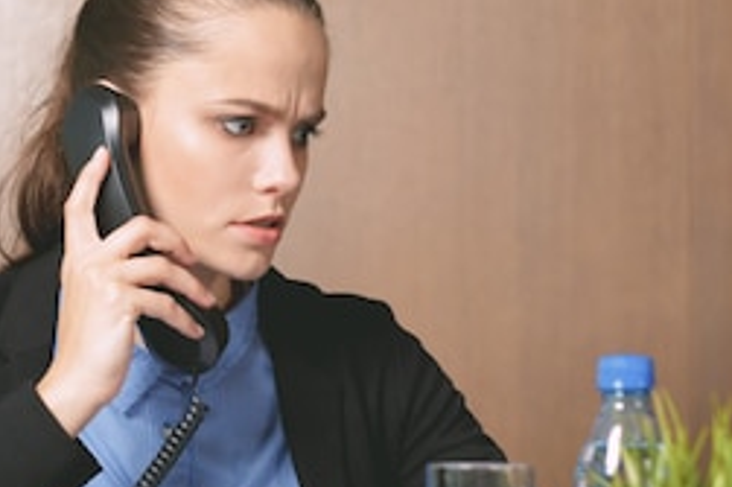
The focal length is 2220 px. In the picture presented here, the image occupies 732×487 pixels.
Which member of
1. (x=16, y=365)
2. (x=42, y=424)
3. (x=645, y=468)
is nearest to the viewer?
(x=645, y=468)

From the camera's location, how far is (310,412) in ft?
6.71

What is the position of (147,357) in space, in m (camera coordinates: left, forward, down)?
(0.20, 1.98, 0.10)

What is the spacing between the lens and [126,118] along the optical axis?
76.5 inches

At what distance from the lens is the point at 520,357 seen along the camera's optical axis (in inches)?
127

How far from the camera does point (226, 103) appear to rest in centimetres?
196

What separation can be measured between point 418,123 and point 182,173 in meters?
1.30

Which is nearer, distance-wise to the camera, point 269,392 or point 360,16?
point 269,392

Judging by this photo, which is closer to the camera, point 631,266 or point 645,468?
point 645,468

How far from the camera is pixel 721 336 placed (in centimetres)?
321

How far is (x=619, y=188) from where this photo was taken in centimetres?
323

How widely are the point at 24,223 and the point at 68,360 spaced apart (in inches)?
20.1

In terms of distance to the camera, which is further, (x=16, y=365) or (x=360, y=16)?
(x=360, y=16)

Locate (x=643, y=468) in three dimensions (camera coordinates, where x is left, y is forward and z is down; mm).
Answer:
(-150, 1199, 121)

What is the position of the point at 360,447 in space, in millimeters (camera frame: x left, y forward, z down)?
(5, 2064, 190)

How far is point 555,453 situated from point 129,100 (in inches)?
54.6

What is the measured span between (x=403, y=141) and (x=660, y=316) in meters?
0.45

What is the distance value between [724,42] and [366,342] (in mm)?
1255

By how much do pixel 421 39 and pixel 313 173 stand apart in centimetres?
25

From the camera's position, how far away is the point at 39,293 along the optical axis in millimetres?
2008

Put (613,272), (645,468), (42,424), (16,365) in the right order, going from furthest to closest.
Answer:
(613,272) → (16,365) → (42,424) → (645,468)

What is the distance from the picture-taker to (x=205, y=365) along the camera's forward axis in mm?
1908

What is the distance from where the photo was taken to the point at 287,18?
6.64ft
